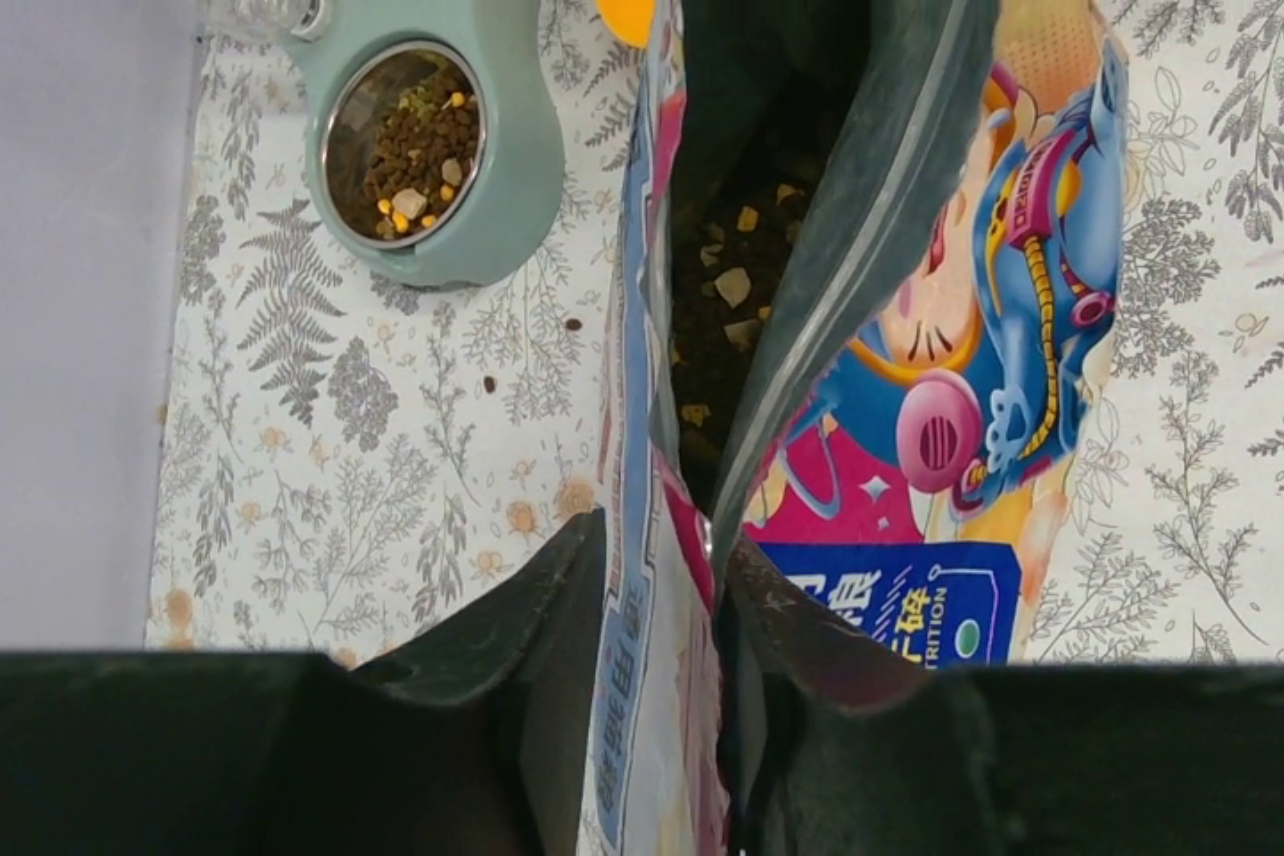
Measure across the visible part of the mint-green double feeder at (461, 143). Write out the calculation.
Physical span ≈ 15.5 cm
Edges: (305, 143), (560, 143)
Apparent span = 560 − 305 = 255 px
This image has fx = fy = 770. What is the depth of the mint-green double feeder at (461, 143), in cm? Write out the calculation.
Distance from the camera = focal length × physical span / apparent span = 770 × 15.5 / 255 = 46.8 cm
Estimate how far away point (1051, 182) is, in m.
0.210
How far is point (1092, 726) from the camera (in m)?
0.032
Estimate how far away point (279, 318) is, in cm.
53.4
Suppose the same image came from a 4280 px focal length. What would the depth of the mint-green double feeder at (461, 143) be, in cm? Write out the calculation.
Distance from the camera = focal length × physical span / apparent span = 4280 × 15.5 / 255 = 260.2 cm
